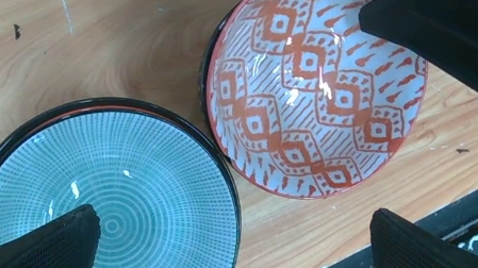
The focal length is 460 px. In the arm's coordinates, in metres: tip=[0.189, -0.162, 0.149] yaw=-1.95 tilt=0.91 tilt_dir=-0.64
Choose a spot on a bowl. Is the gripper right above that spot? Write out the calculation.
Bowl: at (105, 152)
Where the gripper would land: (189, 195)
Offset right in the picture: about -0.038 m
Offset up in the picture: about 0.019 m
Picture right, in the arm's axes = (cos(yaw), sin(yaw)) = (cos(-1.95), sin(-1.95)) = (-0.370, -0.929)
Picture up, in the arm's axes = (-sin(yaw), cos(yaw)) = (0.929, -0.370)
Move = offset right * picture right + offset up * picture up = -0.038 * (-0.370, -0.929) + 0.019 * (0.929, -0.370) = (0.032, 0.028) m
Goal = tip + move = (0.189, -0.162) + (0.032, 0.028) = (0.221, -0.134) m
Length of the move = sqrt(0.032^2 + 0.028^2) = 0.043 m
Lined up (within 0.02 m)? 0.043 >= 0.02, so no
